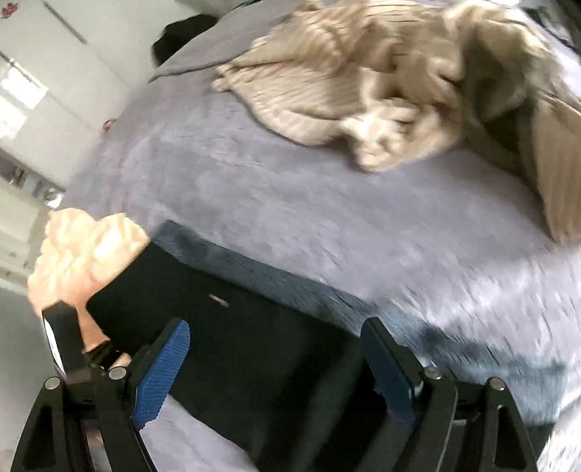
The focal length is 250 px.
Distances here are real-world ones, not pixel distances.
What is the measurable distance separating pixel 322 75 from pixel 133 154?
1.488ft

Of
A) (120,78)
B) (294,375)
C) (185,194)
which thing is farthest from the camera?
(120,78)

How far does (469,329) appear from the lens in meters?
0.201

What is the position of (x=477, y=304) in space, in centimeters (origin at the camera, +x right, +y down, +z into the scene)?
(19.9, 6.7, 20.6)

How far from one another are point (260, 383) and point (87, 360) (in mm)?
179

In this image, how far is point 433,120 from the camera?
28.9 cm

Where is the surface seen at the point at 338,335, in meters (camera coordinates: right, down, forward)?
(0.049, 0.098, 0.234)

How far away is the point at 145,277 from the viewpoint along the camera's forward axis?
0.324 m

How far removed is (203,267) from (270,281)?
9.8 cm

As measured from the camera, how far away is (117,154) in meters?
0.524

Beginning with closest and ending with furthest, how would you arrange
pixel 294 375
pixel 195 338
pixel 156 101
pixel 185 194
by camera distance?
pixel 294 375 → pixel 195 338 → pixel 185 194 → pixel 156 101

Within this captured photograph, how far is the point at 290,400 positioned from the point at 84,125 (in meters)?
1.683

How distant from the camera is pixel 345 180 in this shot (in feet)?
1.016

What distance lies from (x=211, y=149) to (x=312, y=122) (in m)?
0.178

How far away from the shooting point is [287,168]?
0.340m

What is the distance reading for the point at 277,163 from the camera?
348mm

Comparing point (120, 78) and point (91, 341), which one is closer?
point (91, 341)

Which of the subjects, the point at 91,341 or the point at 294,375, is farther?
the point at 91,341

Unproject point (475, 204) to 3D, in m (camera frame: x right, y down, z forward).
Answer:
(0.229, -0.043, 0.249)

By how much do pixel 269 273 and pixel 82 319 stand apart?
382 millimetres

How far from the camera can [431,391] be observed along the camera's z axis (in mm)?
59

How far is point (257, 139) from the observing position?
38.2cm

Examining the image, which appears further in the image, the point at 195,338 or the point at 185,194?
the point at 185,194
